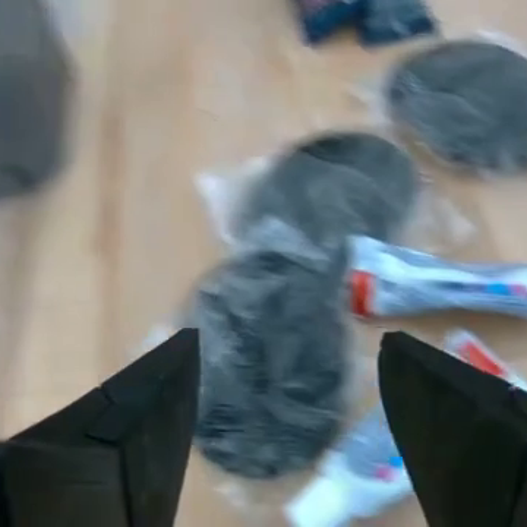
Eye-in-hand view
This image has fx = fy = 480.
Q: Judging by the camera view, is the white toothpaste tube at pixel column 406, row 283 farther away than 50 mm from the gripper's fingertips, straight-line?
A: Yes
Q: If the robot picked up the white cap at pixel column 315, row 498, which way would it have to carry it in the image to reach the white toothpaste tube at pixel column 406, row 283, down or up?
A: up
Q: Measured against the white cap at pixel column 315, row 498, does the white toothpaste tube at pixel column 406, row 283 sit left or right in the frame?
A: right
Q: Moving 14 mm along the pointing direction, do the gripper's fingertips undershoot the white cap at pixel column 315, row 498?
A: Yes
